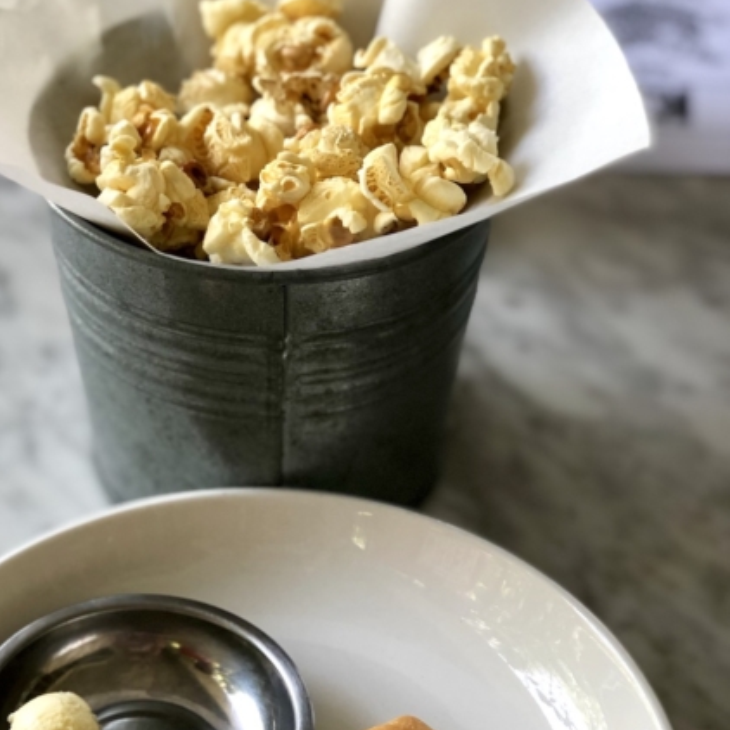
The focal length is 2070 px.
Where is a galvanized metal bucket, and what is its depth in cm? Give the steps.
Pixel: (267, 364)
Edge pixels: (80, 357), (454, 374)
Size in the image = sqrt((454 - 80)^2 + (374 - 357)^2) = 374 px
Real size: about 8.6 cm
Depth = focal length * real size / size in the image = 2070 * 8.6 / 374 = 47.6 cm
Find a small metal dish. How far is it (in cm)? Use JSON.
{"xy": [153, 727], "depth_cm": 47.1}
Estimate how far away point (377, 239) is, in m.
0.44
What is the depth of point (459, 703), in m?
0.47
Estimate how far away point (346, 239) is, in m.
0.46
